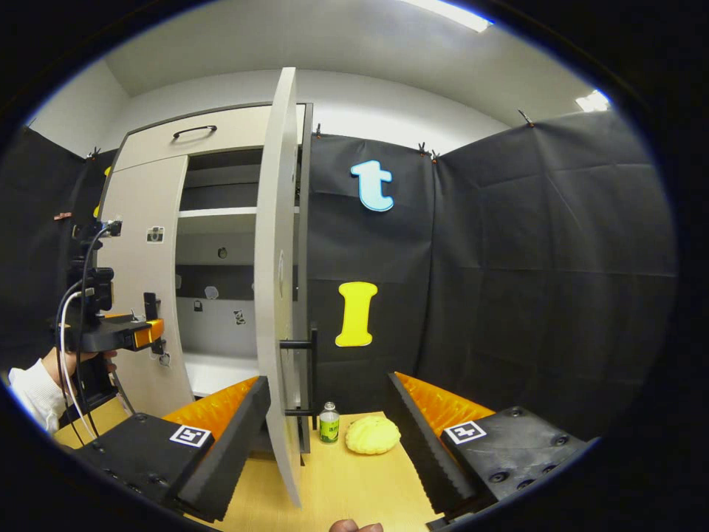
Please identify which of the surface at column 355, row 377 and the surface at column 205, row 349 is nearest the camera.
the surface at column 205, row 349
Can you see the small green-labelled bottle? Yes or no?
yes
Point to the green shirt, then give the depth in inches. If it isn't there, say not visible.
not visible
